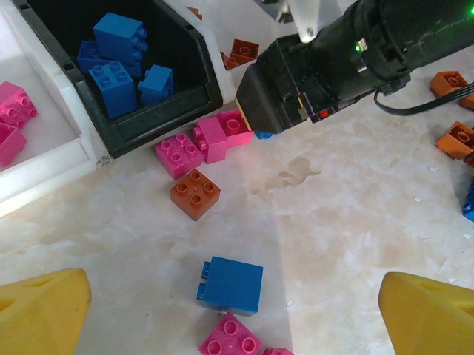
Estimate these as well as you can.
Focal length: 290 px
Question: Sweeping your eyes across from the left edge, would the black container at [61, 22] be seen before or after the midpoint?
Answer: before

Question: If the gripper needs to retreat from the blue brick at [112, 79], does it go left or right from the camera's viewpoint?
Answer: right

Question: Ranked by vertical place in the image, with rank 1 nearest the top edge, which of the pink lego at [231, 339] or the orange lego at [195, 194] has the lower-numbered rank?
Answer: the orange lego

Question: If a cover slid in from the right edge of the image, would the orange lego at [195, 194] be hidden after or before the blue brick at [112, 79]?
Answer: before

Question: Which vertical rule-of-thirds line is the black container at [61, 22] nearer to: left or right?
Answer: left

